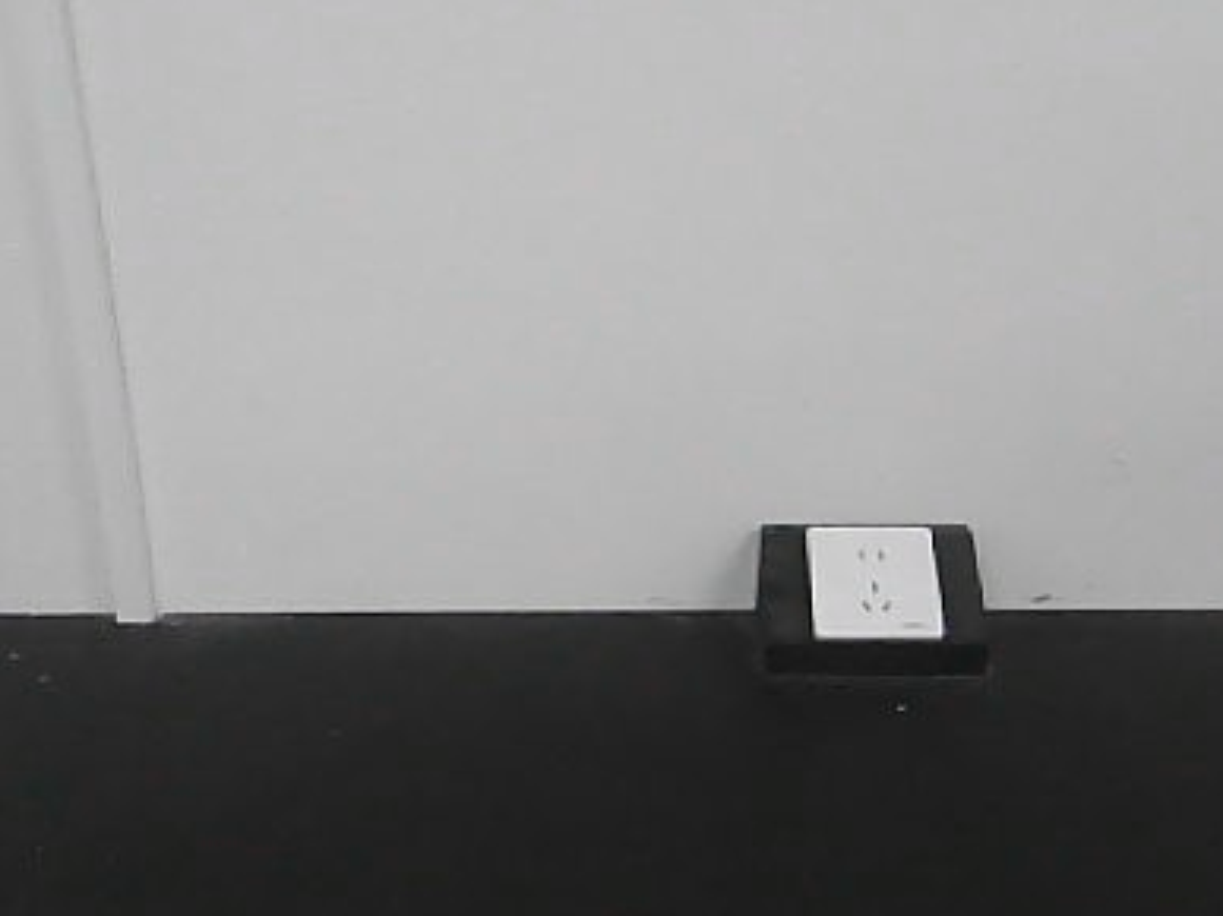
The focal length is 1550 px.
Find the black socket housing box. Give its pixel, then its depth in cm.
(832, 598), 102.8 cm
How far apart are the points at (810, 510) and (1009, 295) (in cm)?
19.6
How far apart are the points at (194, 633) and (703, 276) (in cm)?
42.9
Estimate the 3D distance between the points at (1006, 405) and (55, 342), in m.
0.632
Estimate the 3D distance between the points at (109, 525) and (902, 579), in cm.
54.2
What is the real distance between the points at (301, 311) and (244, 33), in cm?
17.3
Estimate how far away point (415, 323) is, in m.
1.013
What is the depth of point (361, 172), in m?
0.971
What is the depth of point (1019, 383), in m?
1.035
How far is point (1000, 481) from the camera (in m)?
1.063
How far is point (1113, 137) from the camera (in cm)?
97.5
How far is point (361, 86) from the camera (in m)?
0.951
